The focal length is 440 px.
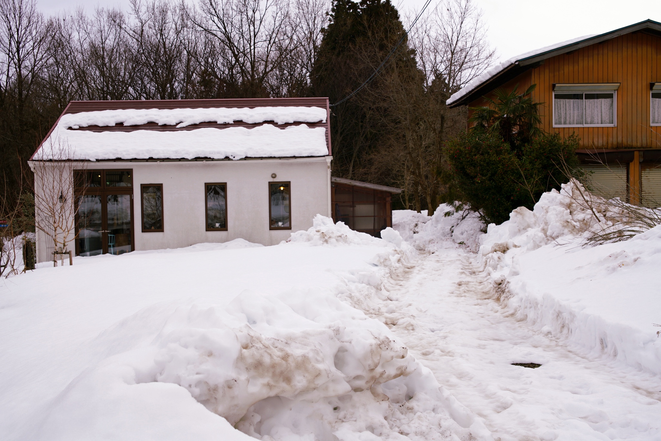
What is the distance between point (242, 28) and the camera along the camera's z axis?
103ft

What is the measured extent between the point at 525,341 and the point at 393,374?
2611mm

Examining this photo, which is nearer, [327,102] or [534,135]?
[534,135]

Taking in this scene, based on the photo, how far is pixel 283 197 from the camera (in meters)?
15.4

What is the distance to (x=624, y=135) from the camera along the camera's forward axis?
15.7m

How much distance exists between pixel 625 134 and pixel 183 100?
17.0 meters

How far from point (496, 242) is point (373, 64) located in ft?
65.6

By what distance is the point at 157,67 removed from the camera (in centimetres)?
3144

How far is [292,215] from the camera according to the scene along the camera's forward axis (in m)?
15.4

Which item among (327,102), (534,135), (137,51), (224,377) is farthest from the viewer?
(137,51)

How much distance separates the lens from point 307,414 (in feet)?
10.1

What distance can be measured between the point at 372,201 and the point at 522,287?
11049mm

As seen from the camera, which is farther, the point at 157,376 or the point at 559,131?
the point at 559,131

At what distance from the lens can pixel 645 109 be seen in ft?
51.6

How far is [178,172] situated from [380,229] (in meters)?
7.96

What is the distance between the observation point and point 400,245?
536 inches

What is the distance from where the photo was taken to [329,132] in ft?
52.9

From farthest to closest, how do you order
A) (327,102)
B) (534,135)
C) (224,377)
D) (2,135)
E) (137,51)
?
1. (137,51)
2. (2,135)
3. (327,102)
4. (534,135)
5. (224,377)

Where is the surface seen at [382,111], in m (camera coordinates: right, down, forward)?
(3.54, -7.43, 30.09)

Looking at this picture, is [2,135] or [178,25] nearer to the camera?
[2,135]

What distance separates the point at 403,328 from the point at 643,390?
2664mm

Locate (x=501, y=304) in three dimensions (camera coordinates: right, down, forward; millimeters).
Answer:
(2714, 1333, 7000)

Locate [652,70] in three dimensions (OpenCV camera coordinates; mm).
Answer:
(11441, -5305, 15648)
